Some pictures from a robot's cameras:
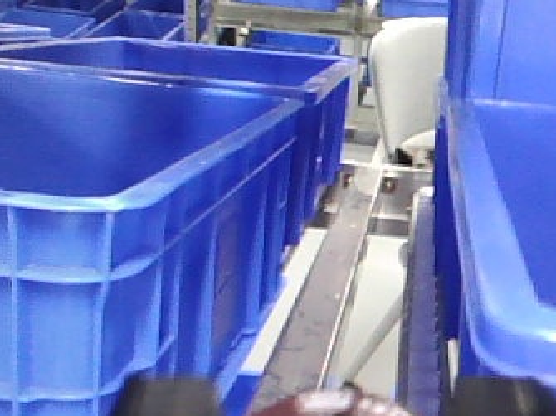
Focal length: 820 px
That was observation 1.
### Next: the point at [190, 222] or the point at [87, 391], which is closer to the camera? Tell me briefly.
Should be the point at [87, 391].

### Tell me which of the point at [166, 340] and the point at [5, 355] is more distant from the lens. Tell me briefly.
The point at [166, 340], I'd say.

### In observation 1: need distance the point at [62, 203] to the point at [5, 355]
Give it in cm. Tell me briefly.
6.9 centimetres

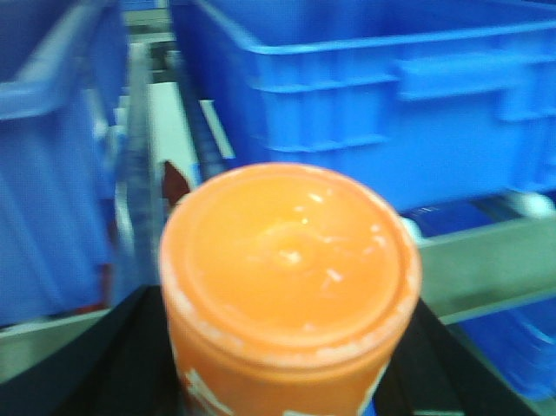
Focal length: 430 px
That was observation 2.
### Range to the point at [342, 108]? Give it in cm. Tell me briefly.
Roughly 33.2 centimetres from the viewpoint.

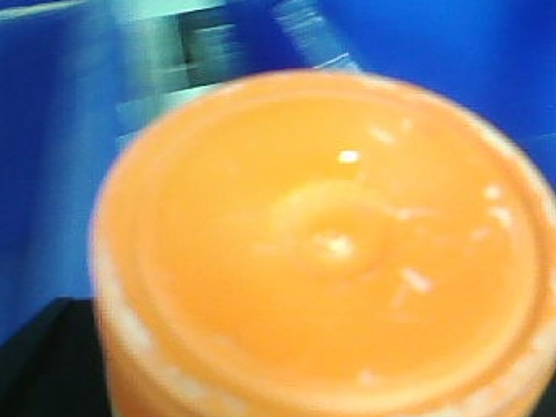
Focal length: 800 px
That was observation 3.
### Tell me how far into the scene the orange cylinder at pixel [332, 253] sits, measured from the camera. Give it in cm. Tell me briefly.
That's 8.7 centimetres.

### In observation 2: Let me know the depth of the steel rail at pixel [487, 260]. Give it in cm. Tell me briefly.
Around 37.4 centimetres.

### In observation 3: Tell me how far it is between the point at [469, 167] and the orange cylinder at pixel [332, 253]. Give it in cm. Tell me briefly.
It's about 2.1 centimetres.

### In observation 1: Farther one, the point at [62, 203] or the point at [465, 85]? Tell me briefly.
The point at [465, 85], I'd say.

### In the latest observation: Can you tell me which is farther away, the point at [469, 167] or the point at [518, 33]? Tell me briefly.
The point at [518, 33] is the more distant one.

